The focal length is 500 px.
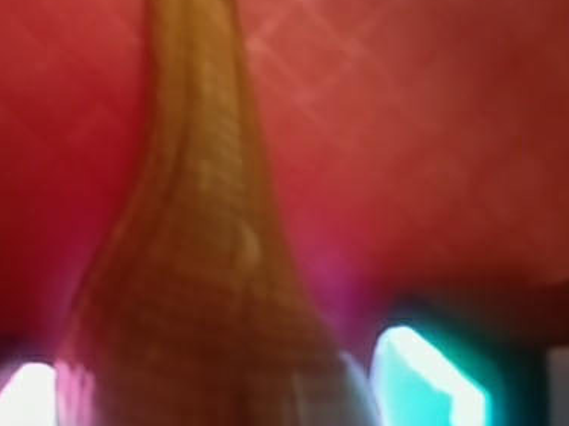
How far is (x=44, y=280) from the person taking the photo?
60 millimetres

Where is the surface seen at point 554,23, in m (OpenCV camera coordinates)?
(0.036, -0.025, 0.067)

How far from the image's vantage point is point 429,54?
63 mm

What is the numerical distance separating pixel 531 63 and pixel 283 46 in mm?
33

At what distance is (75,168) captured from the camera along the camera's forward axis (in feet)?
0.189

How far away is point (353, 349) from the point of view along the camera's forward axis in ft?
0.232

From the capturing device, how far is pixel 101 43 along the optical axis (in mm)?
55

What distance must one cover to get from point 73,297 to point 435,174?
0.161 ft

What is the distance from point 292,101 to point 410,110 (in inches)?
0.59

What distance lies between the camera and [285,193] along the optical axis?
0.063 meters

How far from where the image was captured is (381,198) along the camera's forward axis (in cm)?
6.6

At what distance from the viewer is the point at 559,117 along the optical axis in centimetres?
7.0

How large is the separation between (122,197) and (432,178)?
3.9 centimetres

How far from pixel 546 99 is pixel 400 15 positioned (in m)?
0.024

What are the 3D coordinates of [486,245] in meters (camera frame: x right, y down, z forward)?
(0.027, 0.004, 0.071)

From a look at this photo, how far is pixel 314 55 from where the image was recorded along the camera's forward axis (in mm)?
61

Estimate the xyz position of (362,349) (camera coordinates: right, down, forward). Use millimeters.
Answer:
(11, 19, 71)
